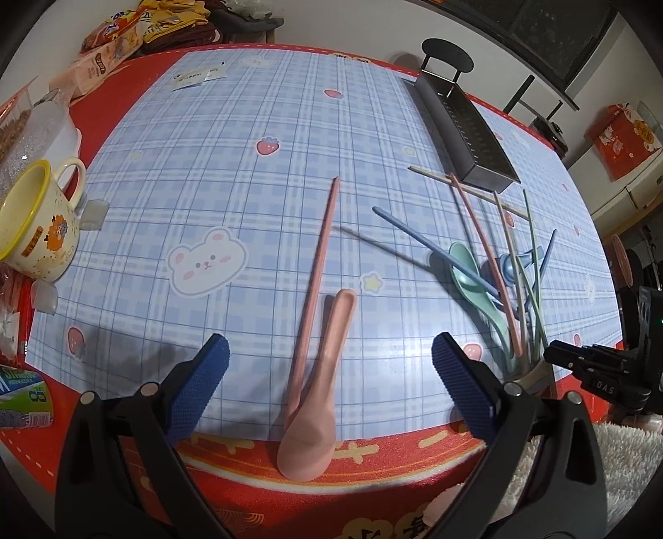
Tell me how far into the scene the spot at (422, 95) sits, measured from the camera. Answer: 37.0 cm
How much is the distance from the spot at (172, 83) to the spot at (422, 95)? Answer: 43.7 cm
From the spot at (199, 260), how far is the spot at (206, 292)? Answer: 2.8 cm
